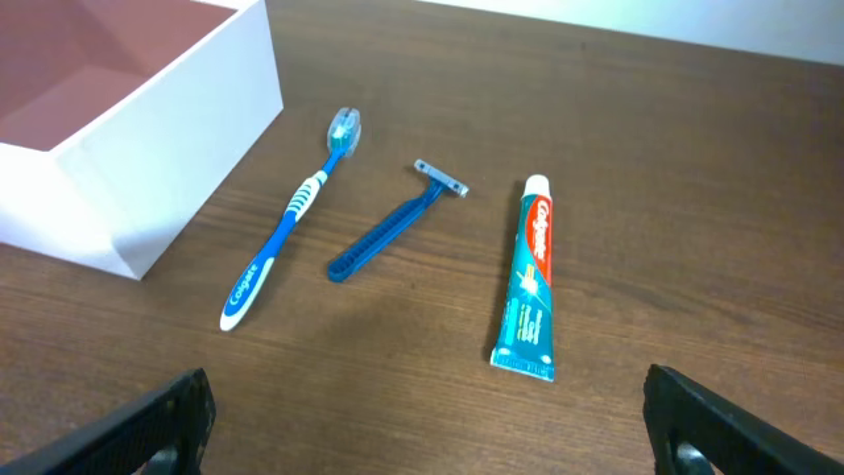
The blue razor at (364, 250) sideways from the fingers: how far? left by 1.4 in
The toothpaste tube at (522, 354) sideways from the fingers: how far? right by 2.2 in
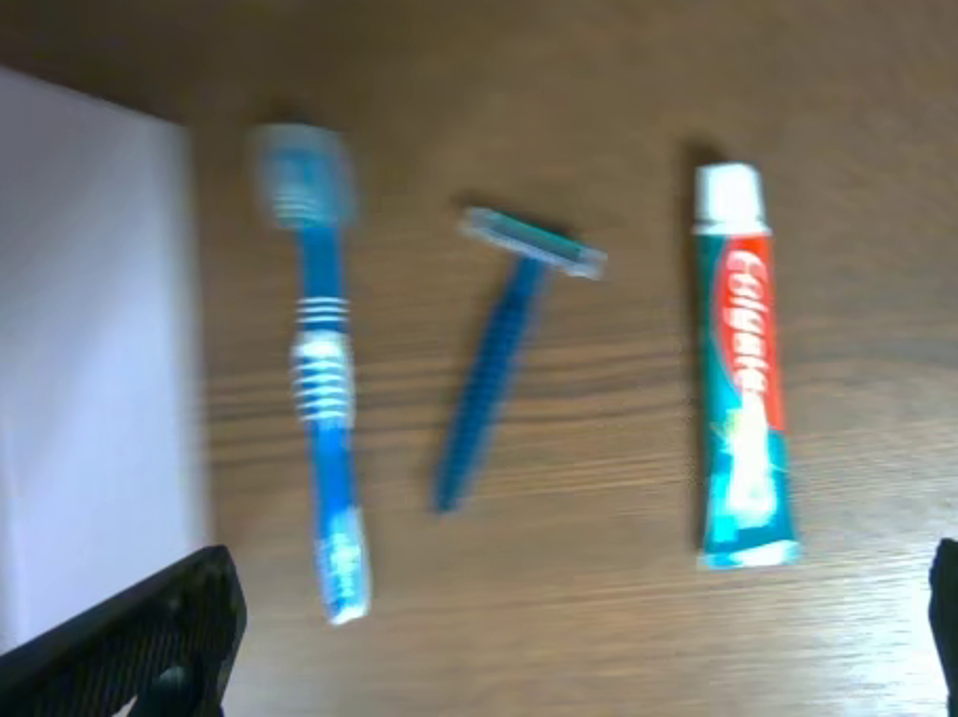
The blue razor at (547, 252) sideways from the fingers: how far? left by 0.3 in
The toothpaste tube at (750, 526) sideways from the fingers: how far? right by 2.6 in
